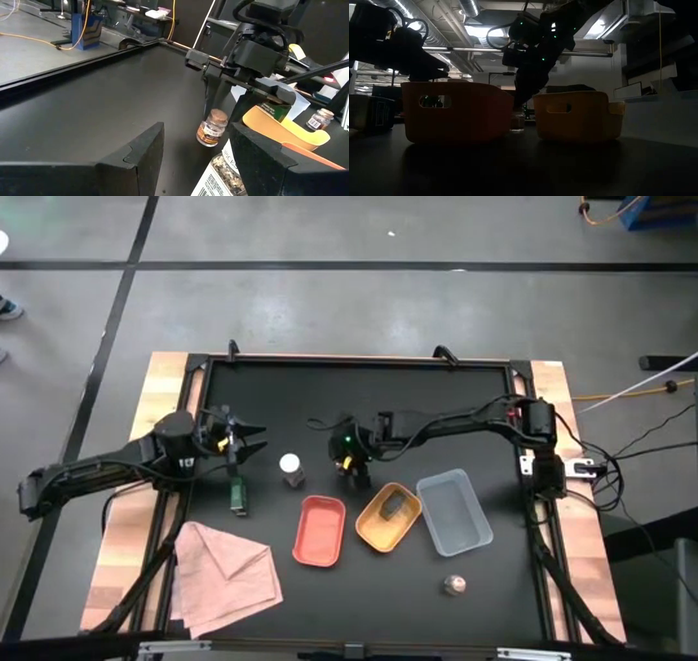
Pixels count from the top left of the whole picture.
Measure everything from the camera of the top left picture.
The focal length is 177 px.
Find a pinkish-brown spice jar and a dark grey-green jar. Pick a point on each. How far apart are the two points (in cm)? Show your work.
Pinkish-brown spice jar: pixel (211, 128), depth ≈ 29.2 cm
Dark grey-green jar: pixel (223, 173), depth ≈ 16.7 cm
Gap in the image plane ≈ 2.7 cm
Depth gap = 29.2 - 16.7 = 12.5 cm
Total distance = sqrt(gap in the image plane^2 + depth gap^2) = sqrt(2.7^2 + 12.5^2) = 12.8 cm
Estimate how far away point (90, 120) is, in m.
0.290
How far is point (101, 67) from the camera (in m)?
0.451
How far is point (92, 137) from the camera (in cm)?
26.1
